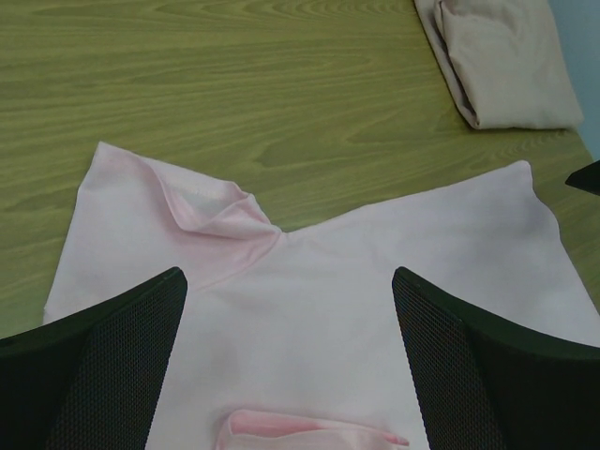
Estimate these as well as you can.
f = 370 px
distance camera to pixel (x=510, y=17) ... 52 cm
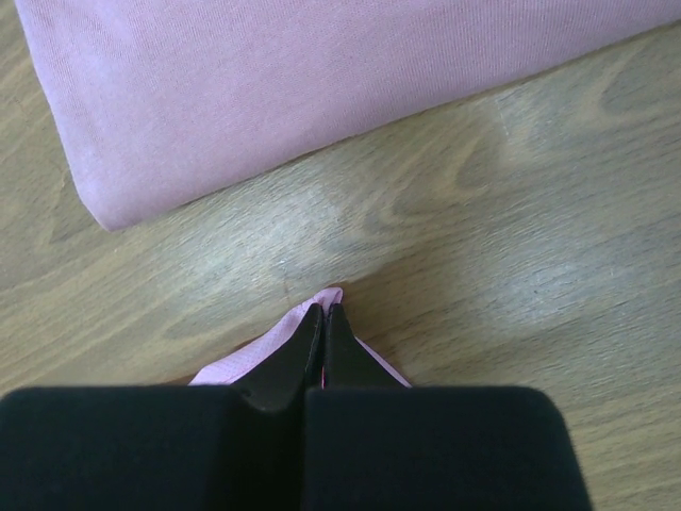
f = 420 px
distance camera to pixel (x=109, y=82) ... 12 cm
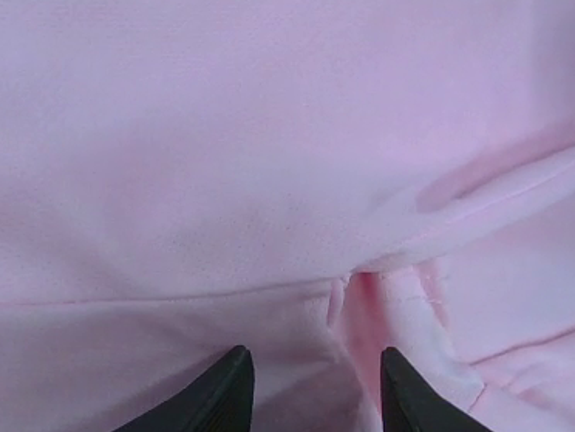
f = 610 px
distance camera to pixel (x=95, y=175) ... 14 cm
